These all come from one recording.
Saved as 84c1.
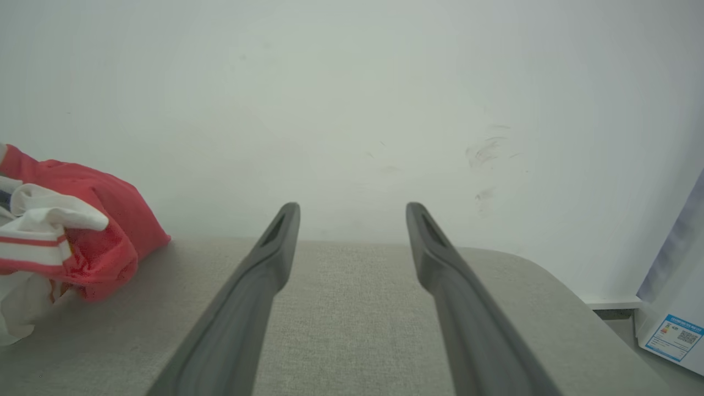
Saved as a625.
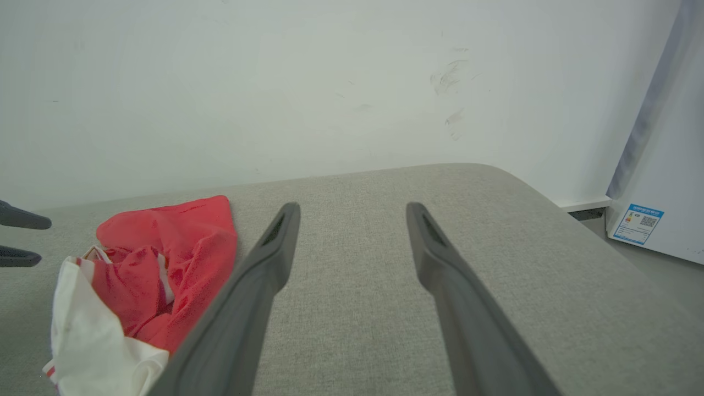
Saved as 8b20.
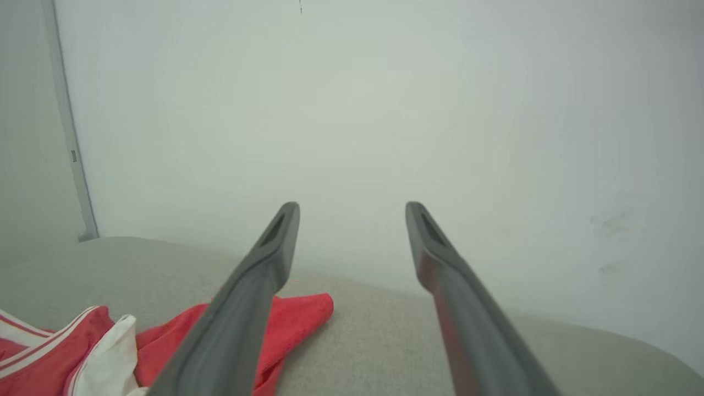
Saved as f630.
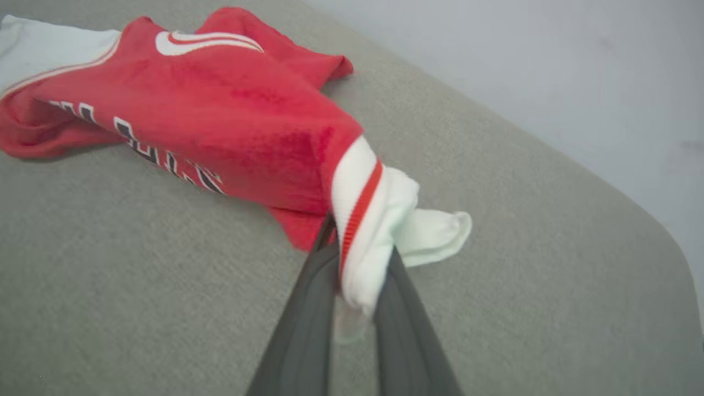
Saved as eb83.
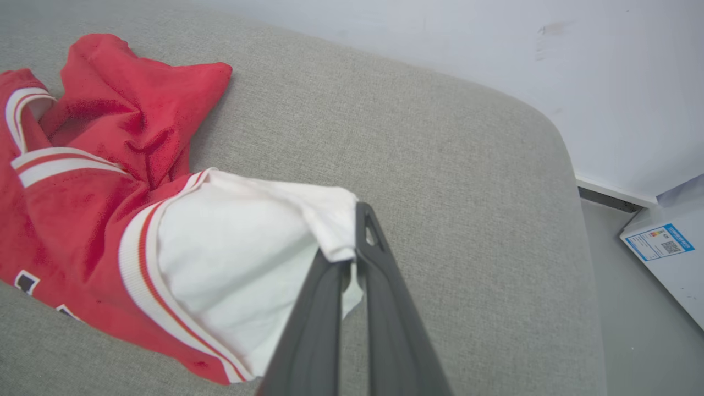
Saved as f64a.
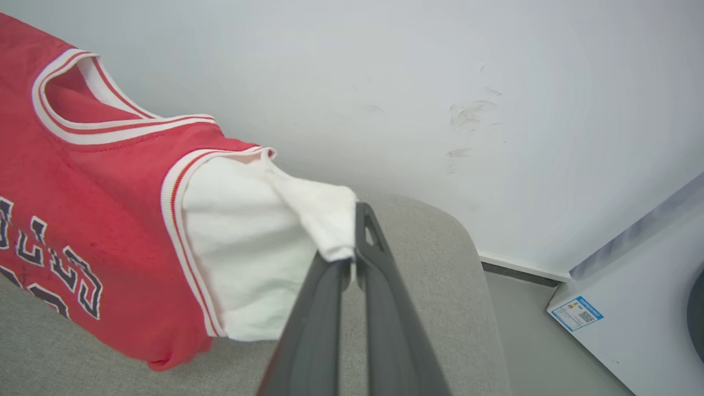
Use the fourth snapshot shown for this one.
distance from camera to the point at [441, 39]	47 cm
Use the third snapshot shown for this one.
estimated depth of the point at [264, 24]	59 cm
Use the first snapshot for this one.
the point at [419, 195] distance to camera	57 cm
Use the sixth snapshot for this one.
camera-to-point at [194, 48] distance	52 cm
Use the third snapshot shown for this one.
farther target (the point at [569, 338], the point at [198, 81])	the point at [198, 81]
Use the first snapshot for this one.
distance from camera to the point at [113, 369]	20 cm
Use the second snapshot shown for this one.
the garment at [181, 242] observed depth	24 cm
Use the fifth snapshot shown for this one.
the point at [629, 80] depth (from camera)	44 cm
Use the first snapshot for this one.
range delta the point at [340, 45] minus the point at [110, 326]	24 cm
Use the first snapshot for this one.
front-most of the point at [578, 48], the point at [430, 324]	the point at [430, 324]
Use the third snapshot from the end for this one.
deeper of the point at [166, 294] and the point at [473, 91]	the point at [473, 91]
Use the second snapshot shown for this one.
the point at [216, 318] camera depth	6 cm
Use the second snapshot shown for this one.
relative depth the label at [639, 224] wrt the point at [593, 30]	11 cm
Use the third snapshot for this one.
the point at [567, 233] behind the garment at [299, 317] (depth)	21 cm
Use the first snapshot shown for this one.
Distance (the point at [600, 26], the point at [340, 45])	47 cm
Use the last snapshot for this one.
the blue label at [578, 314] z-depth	69 cm
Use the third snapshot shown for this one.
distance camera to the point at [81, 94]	79 cm
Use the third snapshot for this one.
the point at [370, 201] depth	61 cm
